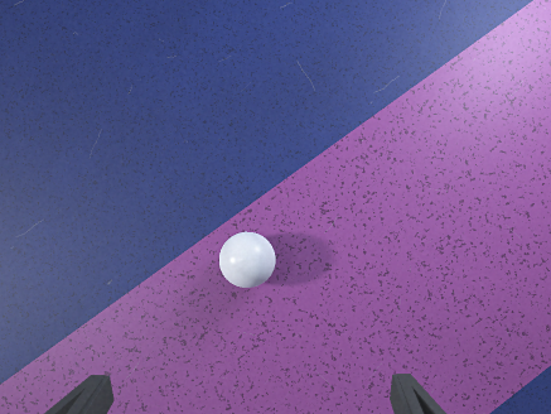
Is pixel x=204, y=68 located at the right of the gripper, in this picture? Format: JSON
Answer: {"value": false}
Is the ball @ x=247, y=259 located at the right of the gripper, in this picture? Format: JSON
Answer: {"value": false}
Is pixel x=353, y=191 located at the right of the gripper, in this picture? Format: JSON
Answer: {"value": true}
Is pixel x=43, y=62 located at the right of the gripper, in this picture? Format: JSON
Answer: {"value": false}
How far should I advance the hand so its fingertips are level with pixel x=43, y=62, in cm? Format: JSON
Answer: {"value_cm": 29.7}
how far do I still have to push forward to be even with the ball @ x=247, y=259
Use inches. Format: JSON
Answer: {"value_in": 7.4}
